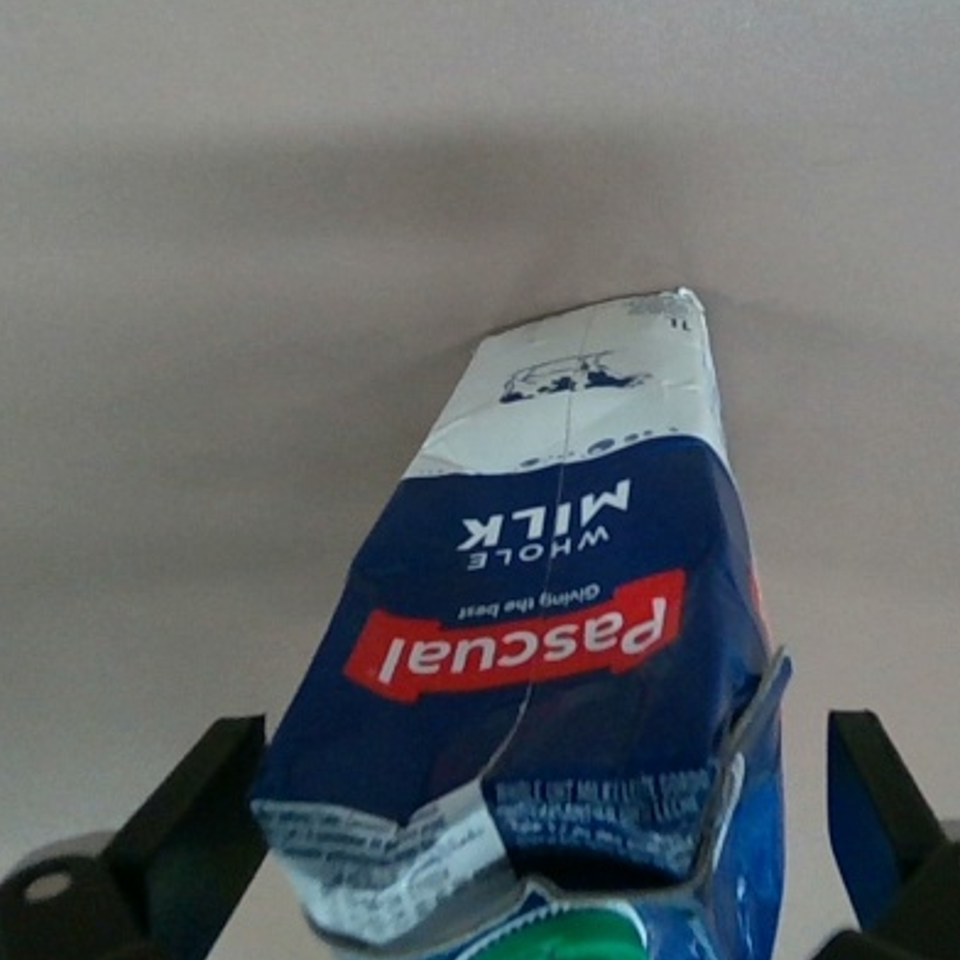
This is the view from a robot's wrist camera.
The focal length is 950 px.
The gripper, to aim squarely at the carton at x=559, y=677, must move in the image up.
The lateral shift required before the jaws line up with the carton is 0.3 cm right.
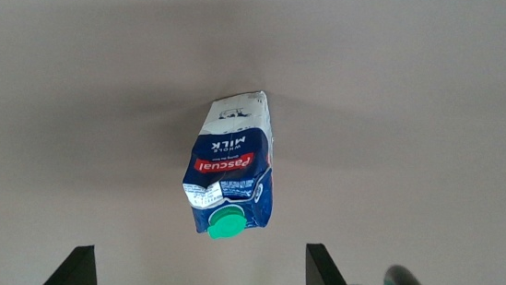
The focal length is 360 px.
The lateral shift required before the jaws line up with the milk is 1.7 cm right.
